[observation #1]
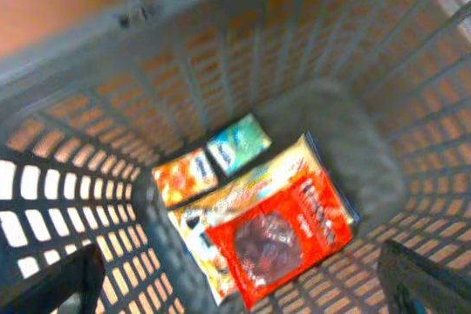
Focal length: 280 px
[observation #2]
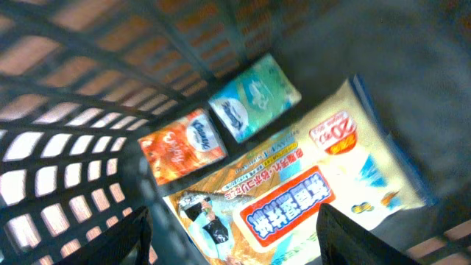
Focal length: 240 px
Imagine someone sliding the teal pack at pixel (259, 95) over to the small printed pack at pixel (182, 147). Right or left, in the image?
left
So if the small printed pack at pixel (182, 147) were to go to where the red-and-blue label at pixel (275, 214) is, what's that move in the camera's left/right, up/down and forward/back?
right by 3.5 in / down by 2.4 in / back by 0.6 in
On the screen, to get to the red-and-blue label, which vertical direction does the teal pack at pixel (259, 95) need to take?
down
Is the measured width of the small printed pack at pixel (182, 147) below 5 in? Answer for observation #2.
yep
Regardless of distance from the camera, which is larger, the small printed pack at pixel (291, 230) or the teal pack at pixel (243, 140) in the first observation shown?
the small printed pack
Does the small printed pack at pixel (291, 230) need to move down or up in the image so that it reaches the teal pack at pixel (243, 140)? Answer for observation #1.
up
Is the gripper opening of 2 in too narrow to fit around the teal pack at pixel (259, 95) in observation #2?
yep
